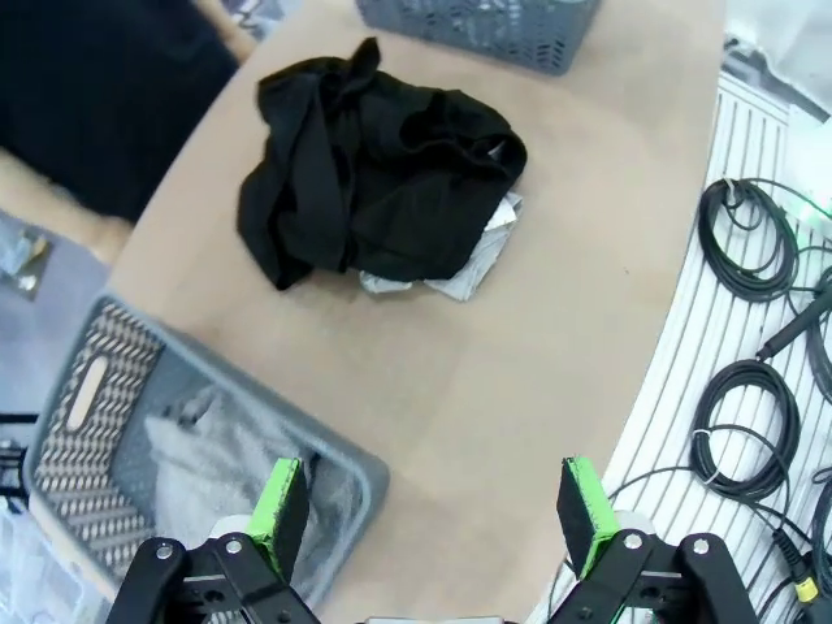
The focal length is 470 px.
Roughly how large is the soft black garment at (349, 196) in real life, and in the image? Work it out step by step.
Physical size ≈ 21.6 cm
Edge pixels: (302, 278), (414, 87)
Size in the image = sqrt((414 - 302)^2 + (278 - 87)^2) = 221 px
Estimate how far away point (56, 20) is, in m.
0.37
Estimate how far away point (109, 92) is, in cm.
50.3
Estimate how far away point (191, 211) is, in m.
0.51
